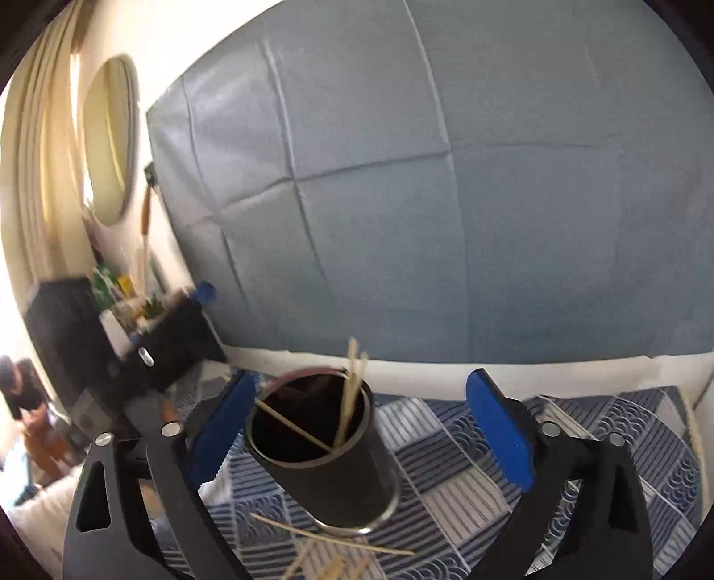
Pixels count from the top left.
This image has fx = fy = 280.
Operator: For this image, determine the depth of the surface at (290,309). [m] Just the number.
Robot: 0.478
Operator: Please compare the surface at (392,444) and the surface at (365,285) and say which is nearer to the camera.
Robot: surface at (392,444)
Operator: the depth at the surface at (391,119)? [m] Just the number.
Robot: 0.267
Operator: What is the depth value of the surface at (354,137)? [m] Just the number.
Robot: 0.293
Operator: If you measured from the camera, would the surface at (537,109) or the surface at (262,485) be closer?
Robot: surface at (537,109)
